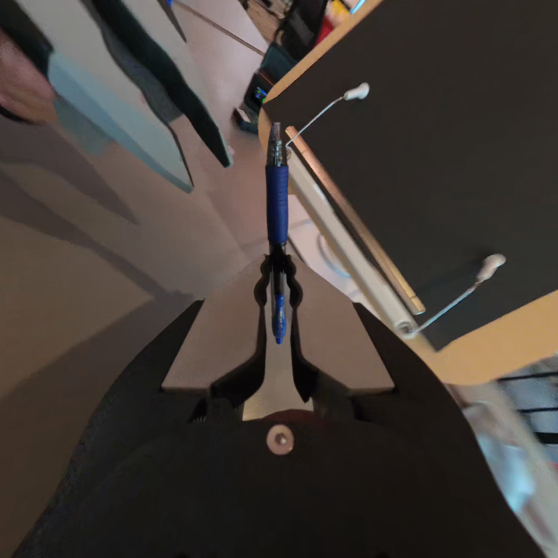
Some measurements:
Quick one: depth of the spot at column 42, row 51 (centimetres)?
9
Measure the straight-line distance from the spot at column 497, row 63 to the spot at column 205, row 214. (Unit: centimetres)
29
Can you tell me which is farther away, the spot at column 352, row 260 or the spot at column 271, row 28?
spot at column 271, row 28
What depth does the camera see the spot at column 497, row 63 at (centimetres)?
19
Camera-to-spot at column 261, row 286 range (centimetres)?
11
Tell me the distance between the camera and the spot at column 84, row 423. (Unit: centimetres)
13
